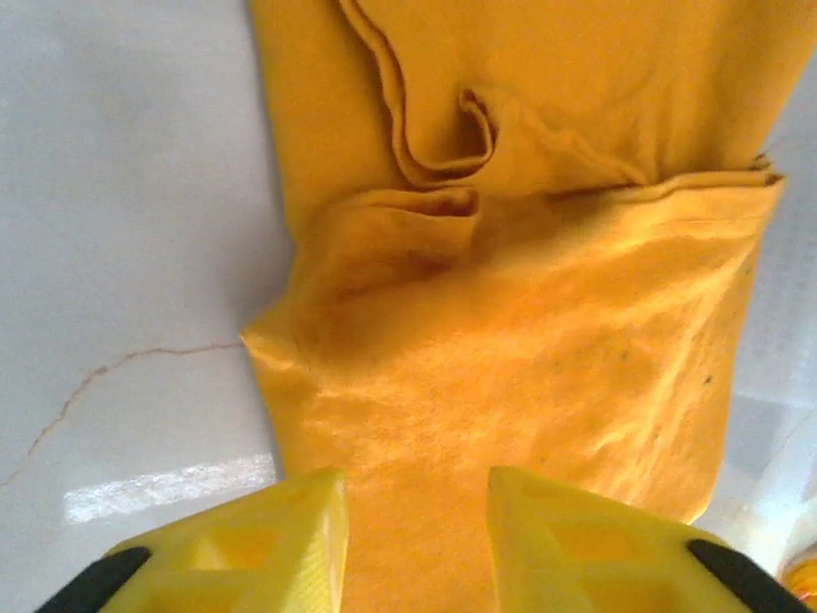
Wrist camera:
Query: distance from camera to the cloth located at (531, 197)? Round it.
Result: 16 centimetres.
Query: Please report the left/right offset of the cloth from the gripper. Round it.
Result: Right 4 centimetres.
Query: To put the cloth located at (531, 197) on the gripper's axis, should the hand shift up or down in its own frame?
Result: Up.
